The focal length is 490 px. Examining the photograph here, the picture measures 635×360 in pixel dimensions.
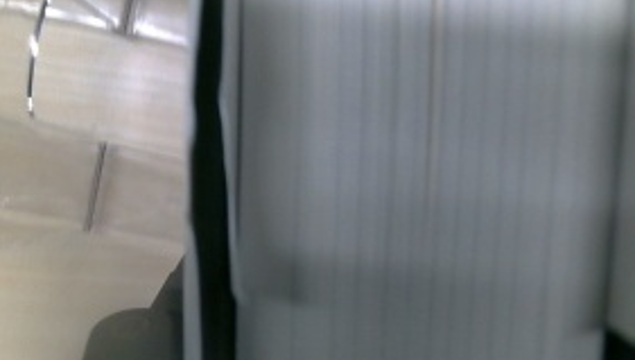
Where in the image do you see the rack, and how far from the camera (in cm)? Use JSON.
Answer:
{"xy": [28, 112], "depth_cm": 24.9}

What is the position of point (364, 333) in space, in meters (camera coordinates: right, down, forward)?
(0.006, 0.019, 0.060)

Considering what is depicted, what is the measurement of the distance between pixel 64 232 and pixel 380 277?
0.776ft

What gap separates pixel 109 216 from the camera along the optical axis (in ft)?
0.825

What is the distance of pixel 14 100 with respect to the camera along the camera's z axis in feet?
0.816

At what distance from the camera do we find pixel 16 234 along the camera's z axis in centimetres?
25.0

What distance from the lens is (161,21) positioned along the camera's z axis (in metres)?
0.250

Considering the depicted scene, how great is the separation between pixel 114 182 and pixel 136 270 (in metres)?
0.047

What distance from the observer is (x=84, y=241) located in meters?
0.251

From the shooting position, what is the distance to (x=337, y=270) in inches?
2.37

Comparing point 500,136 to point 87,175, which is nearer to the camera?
point 500,136

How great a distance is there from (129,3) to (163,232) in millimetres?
116

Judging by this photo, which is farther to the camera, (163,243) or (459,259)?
(163,243)

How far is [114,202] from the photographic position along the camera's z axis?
0.251m

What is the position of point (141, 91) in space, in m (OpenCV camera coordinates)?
(-0.089, -0.044, 0.251)

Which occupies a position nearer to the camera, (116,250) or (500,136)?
(500,136)

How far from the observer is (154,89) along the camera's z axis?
0.251 metres
